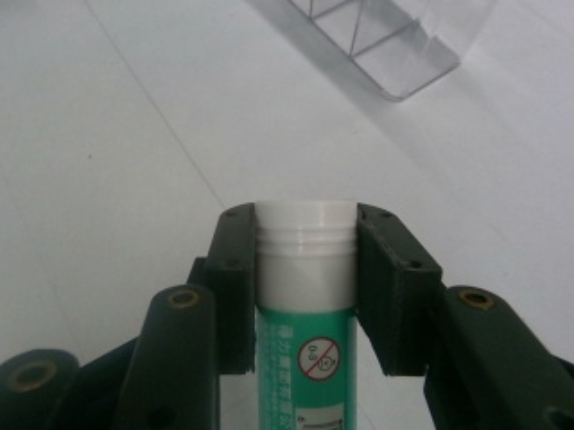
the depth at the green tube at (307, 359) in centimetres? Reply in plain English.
About 8.8 cm.

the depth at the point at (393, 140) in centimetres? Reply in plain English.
About 22.5 cm.

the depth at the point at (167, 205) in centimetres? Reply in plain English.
About 20.4 cm.

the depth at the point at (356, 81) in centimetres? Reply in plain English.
About 24.1 cm.

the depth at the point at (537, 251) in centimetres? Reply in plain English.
About 20.1 cm.

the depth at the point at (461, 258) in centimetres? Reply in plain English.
About 19.8 cm.

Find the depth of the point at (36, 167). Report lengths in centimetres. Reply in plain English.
Maybe 21.0 cm.

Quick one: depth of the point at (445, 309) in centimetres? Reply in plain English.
About 7.0 cm.

